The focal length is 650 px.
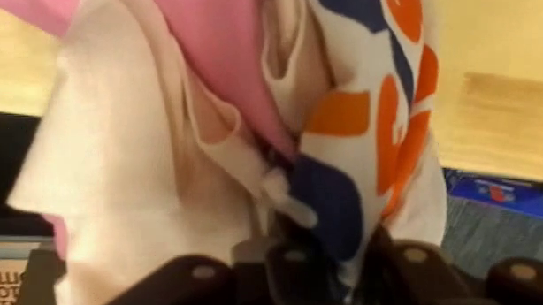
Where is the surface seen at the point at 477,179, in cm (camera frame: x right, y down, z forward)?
(37.8, 5.0, 125.7)

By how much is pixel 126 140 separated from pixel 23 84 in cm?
28.0

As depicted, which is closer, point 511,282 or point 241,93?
point 511,282

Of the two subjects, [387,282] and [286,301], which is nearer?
[286,301]

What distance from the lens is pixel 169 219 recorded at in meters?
0.162

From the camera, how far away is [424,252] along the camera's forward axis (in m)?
0.133

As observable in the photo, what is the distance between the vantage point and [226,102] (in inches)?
6.44

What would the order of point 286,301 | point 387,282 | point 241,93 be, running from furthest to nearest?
point 241,93, point 387,282, point 286,301

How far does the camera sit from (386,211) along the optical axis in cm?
15.1

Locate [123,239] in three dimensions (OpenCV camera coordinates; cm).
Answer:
(-3.7, 2.2, 15.9)

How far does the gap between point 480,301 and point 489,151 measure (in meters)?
0.378

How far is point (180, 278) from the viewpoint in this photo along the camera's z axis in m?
0.117

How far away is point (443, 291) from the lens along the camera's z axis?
4.69 inches

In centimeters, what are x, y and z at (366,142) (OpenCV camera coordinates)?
(2.0, -0.2, 14.4)

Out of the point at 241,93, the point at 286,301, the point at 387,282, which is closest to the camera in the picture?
the point at 286,301

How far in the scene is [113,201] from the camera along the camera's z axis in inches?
6.23

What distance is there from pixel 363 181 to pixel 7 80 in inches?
12.79

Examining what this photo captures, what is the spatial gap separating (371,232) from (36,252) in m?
0.822

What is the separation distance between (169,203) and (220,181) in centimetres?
1.4

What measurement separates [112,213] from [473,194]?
1.155 metres

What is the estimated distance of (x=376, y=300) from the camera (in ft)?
0.467

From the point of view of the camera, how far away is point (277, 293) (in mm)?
113
